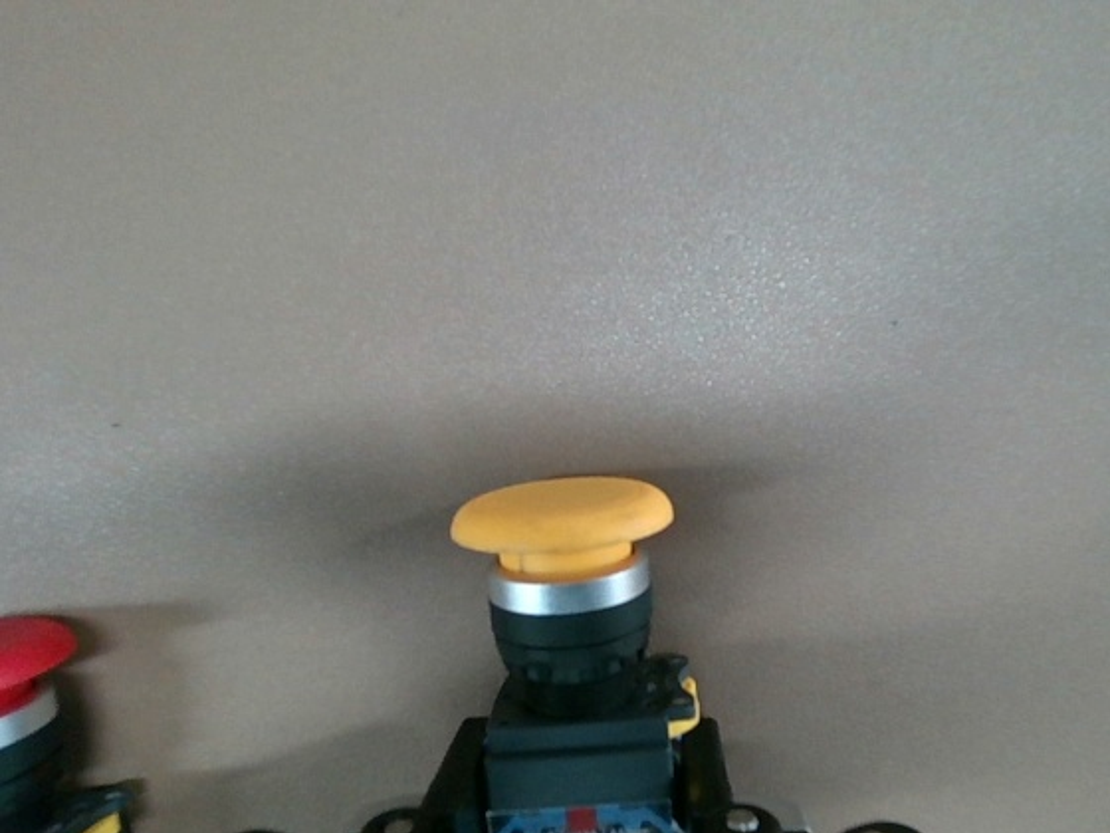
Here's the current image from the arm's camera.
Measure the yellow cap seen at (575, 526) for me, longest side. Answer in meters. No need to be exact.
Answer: ~0.04 m
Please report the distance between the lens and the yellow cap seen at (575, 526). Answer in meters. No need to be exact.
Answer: ~0.13 m
